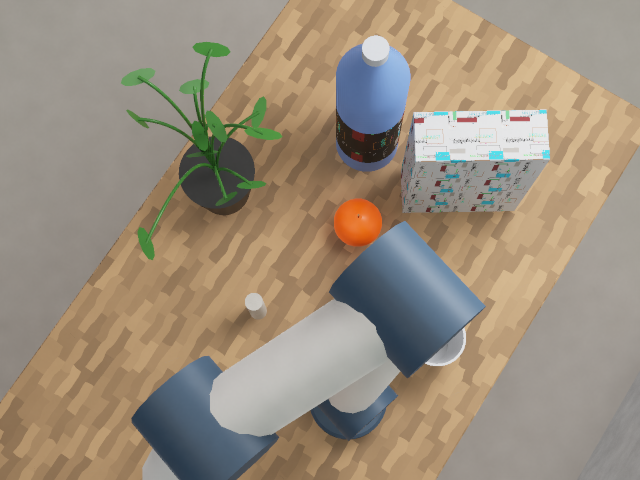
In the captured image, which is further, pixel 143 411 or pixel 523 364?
pixel 523 364

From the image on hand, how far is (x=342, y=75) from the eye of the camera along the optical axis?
1.113m

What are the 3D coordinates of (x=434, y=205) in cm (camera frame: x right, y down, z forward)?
(15.5, -4.7, 129.2)

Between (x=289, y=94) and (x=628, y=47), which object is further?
(x=628, y=47)

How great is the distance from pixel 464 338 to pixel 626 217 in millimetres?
1182

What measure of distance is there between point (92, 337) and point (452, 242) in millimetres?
507

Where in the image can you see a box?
(472, 160)

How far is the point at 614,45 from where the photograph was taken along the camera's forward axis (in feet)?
7.684

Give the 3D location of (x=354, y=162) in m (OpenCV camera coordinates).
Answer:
(0.047, -0.107, 1.316)

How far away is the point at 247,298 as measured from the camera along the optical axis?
4.024 feet

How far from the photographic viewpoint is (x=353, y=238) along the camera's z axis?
1.272 metres

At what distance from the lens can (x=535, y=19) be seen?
7.748 ft

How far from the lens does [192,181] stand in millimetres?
1250

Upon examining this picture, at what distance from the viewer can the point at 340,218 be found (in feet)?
4.181

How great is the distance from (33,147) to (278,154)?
114.9 centimetres

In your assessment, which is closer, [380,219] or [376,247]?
[376,247]

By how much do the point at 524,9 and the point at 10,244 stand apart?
136.9cm

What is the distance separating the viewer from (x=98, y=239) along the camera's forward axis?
2.250 m
